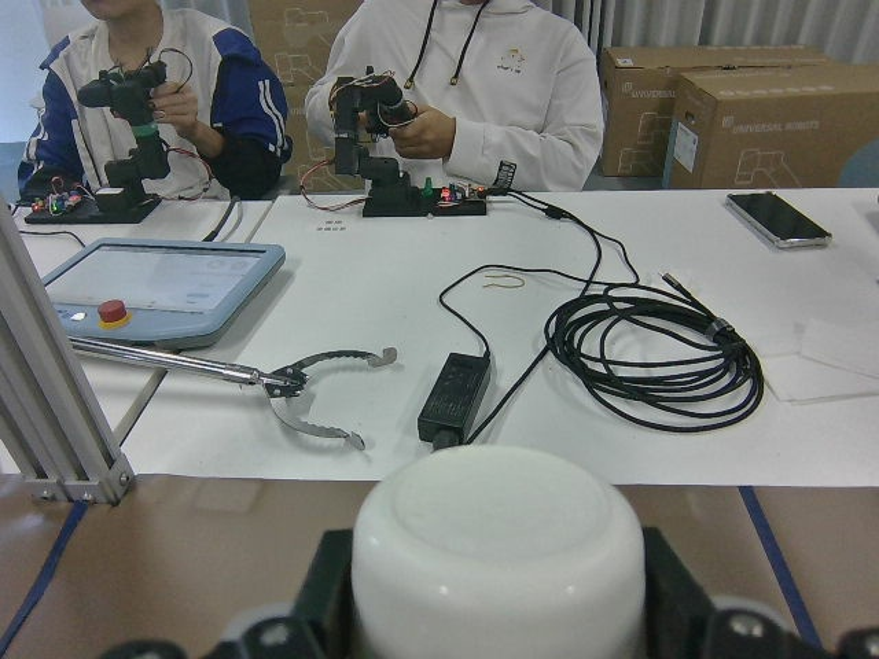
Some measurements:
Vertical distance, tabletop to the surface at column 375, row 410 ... 0.0 cm
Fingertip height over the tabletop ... 30.3 cm
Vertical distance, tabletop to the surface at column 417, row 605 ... 34.2 cm
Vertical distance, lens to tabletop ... 44.5 cm
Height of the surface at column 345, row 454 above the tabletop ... 0.0 cm
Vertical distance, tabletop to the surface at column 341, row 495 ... 7.8 cm
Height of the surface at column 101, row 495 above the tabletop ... 9.1 cm
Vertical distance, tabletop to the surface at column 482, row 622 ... 34.4 cm
